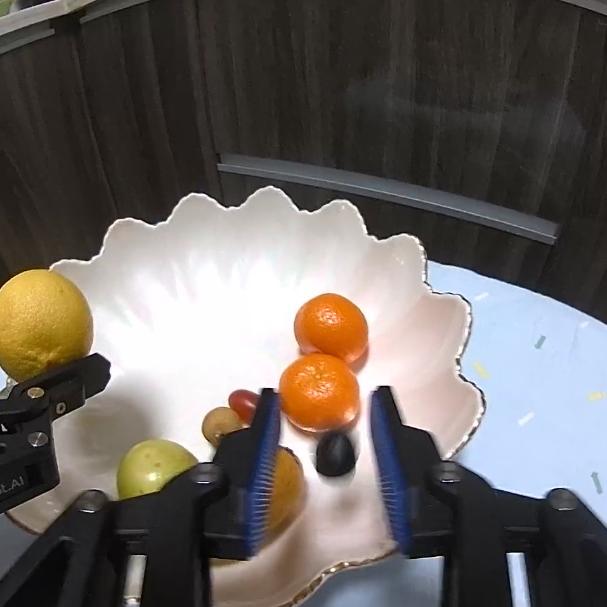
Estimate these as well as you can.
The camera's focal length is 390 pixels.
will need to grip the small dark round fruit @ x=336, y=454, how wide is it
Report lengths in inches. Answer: Around 0.8 inches.
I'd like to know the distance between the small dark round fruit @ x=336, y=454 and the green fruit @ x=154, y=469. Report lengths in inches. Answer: Around 3.6 inches.
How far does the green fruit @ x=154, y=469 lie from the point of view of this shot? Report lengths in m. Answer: Around 0.155 metres.
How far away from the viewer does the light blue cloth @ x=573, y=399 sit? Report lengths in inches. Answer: Around 8.9 inches.
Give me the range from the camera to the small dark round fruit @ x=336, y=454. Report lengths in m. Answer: Around 0.188 metres.
